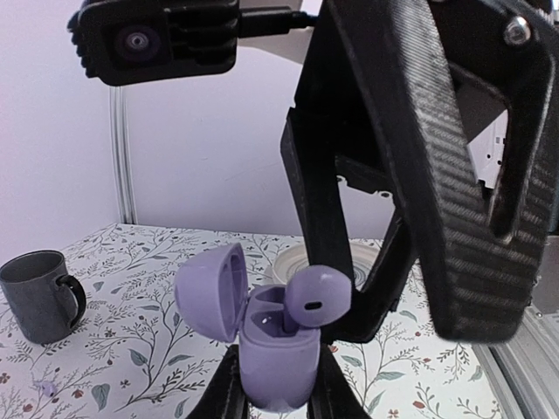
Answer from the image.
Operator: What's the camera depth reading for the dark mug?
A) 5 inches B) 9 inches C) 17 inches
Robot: B
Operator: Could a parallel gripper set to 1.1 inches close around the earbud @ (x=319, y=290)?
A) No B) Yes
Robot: B
